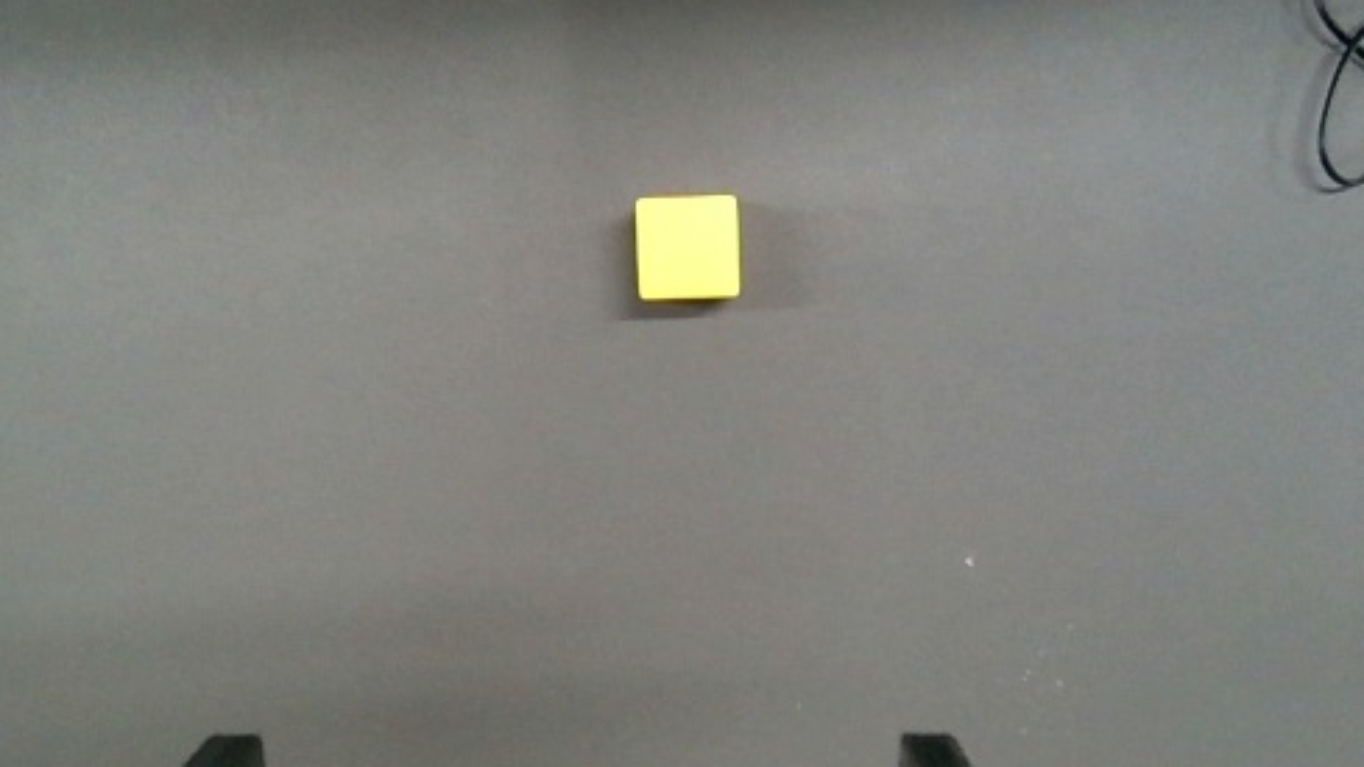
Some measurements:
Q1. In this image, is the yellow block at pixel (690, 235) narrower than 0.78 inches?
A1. No

